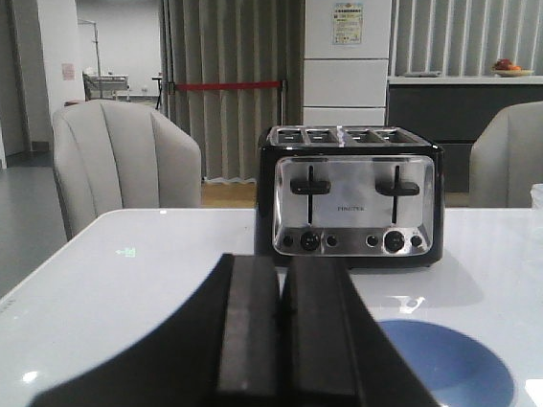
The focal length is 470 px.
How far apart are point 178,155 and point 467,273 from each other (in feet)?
3.877

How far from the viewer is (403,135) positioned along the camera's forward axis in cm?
72.4

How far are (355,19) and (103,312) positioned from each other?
311.5 cm

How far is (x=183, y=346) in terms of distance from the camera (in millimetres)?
78

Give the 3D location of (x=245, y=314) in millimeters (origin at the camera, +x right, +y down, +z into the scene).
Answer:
(-5, 21, 92)

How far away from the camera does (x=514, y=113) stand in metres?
1.653

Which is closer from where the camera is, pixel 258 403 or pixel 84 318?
pixel 258 403

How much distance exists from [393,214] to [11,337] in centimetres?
47.1

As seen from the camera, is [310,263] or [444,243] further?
[444,243]

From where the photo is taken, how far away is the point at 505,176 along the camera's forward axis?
1667 mm

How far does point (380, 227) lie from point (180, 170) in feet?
3.691

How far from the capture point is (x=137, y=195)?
5.390 feet

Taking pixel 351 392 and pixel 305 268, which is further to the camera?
pixel 305 268

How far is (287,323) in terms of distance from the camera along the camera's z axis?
0.091 m

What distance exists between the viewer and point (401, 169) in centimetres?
61.6

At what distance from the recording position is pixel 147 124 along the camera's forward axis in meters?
1.635

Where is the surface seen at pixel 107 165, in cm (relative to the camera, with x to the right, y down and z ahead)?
(-53.8, -12.7, 155.9)

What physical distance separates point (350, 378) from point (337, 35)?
3.447 m

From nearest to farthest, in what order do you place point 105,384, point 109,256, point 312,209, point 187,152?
point 105,384, point 312,209, point 109,256, point 187,152

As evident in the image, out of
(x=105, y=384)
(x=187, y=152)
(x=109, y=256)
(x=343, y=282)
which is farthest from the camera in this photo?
(x=187, y=152)

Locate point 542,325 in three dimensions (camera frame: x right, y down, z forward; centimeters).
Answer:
(29.9, 13.4, 52.2)

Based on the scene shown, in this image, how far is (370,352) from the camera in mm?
81

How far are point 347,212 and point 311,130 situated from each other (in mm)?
203
